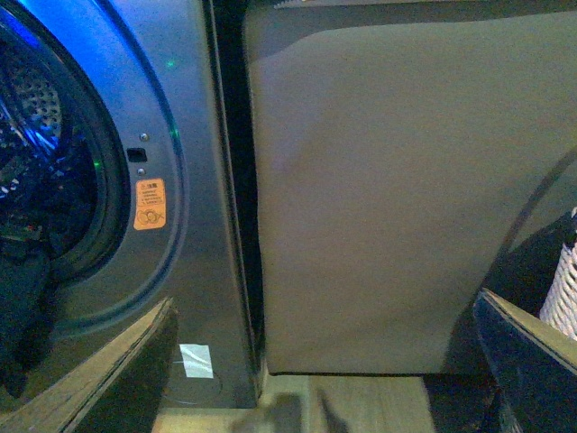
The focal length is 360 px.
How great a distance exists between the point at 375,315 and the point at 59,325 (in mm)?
455

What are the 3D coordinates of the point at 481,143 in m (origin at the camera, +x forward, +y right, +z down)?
(0.360, 0.195, -0.078)

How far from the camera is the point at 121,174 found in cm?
38.9

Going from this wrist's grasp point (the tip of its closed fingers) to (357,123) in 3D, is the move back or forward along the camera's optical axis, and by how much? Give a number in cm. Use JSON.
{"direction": "forward", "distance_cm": 25.8}

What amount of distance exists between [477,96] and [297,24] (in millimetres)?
181

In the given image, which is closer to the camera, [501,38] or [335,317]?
[501,38]

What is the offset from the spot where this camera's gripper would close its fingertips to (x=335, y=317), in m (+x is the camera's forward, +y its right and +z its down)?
(0.408, 0.058, 0.114)

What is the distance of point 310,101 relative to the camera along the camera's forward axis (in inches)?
13.86

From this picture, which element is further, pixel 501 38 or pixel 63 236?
pixel 63 236

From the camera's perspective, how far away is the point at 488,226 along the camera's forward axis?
40.7 centimetres

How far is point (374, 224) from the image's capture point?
41.8 cm

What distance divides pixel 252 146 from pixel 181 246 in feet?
0.483

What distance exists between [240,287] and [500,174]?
333 millimetres

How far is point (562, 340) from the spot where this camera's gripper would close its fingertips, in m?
0.056

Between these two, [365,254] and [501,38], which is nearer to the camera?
[501,38]

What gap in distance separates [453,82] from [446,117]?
0.033 meters

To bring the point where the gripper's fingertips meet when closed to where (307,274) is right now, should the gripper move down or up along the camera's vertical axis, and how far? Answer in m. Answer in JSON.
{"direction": "down", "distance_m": 0.048}

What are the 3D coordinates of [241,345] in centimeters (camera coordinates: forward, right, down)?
(51.4, -6.9, 17.8)

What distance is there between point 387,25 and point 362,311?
350 millimetres

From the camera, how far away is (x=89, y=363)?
7.3cm

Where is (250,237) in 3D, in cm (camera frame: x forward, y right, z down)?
(46.6, -5.0, 2.2)

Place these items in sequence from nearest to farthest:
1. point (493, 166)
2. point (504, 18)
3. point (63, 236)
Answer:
1. point (504, 18)
2. point (493, 166)
3. point (63, 236)

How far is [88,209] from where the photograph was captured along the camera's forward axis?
42.6 cm

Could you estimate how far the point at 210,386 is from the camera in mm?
574

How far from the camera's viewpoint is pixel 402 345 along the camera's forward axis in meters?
0.535

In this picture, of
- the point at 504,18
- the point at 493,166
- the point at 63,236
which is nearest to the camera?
the point at 504,18

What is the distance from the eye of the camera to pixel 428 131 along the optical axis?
357 millimetres
